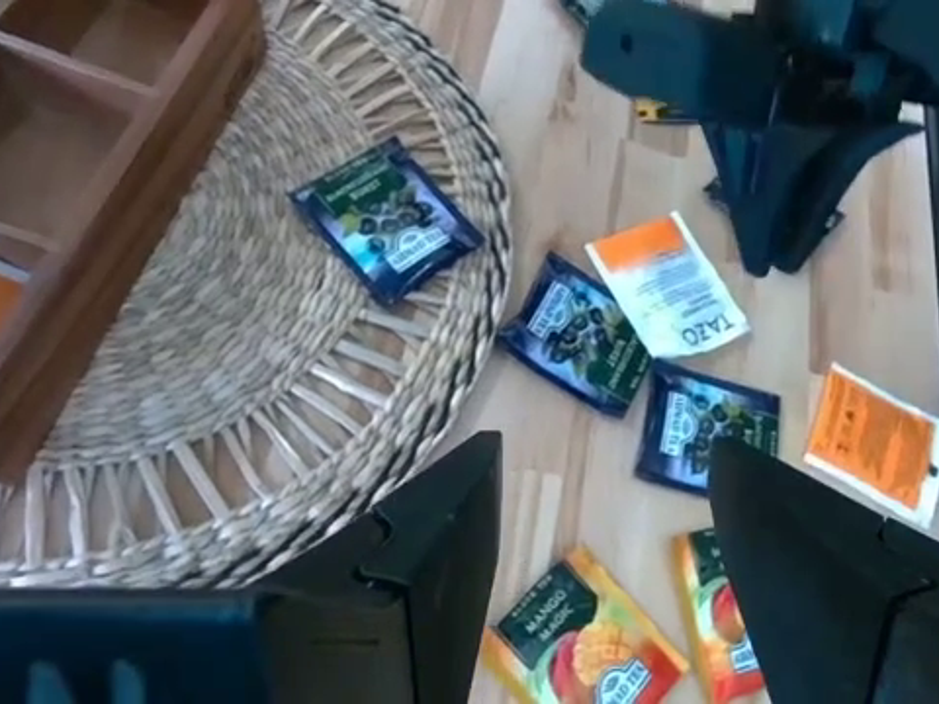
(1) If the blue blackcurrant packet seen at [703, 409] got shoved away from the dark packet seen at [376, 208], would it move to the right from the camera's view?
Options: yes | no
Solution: yes
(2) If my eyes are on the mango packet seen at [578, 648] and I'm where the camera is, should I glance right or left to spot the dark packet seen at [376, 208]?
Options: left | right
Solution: left
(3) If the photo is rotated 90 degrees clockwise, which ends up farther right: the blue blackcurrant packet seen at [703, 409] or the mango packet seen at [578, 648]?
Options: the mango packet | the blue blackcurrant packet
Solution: the blue blackcurrant packet
